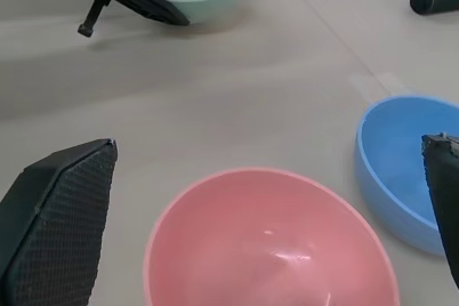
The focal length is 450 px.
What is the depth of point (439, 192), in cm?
9.2
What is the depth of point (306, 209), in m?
0.284
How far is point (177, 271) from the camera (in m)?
0.258
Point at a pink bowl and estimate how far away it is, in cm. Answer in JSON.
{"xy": [273, 265], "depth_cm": 29.1}
